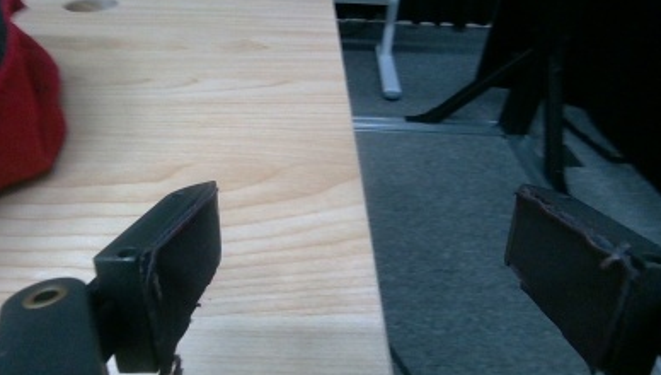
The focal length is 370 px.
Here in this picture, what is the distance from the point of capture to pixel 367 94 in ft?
4.779

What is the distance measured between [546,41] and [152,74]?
1159 mm

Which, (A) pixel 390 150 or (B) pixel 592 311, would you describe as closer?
(B) pixel 592 311

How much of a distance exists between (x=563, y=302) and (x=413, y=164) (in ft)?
3.549

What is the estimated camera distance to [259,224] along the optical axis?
0.541ft

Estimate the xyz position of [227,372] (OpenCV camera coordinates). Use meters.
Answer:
(-0.033, 0.059, 0.118)

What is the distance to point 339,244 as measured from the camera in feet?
0.520

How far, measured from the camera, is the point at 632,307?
0.203 ft

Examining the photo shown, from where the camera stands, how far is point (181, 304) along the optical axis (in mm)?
75

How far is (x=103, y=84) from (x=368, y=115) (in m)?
1.143

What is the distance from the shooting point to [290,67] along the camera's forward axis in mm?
285

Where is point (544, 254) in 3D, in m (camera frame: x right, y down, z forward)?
(0.048, 0.015, 0.082)

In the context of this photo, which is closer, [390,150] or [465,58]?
[390,150]

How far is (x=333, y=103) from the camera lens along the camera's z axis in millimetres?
247

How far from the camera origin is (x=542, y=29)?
3.517 feet

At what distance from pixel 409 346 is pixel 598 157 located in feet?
3.083

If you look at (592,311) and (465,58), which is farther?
(465,58)
